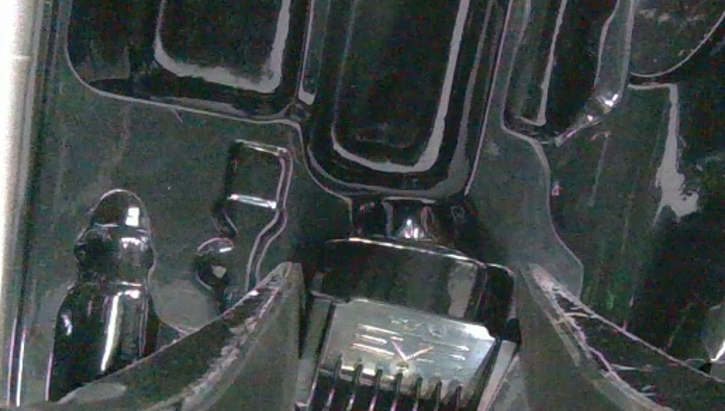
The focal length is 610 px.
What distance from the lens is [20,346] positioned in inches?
5.88

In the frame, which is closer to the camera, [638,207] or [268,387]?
[268,387]

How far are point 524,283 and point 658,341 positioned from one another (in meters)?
0.068

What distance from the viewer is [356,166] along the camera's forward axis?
153 millimetres

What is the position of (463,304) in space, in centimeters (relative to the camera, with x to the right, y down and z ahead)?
(2.5, 2.4, 14.8)

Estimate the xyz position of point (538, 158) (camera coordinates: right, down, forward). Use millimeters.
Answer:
(45, -12, 150)

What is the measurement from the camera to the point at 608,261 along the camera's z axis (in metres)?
0.160

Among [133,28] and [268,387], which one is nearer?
[268,387]

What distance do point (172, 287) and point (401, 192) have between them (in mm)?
61

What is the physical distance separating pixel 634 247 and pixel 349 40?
9.4cm

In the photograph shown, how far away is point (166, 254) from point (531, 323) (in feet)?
0.288

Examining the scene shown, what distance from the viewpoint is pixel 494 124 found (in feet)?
0.489

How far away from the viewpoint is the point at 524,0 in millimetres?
144

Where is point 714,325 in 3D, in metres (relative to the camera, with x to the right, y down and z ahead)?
(0.099, 0.034, 0.161)

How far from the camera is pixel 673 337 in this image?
16.6 cm

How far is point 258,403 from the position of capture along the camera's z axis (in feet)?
0.302

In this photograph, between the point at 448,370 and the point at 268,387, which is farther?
the point at 448,370

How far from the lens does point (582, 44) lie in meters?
0.146

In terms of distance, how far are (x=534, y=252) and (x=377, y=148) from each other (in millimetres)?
48

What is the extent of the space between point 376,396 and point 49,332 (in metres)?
0.080

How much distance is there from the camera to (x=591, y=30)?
5.71 inches
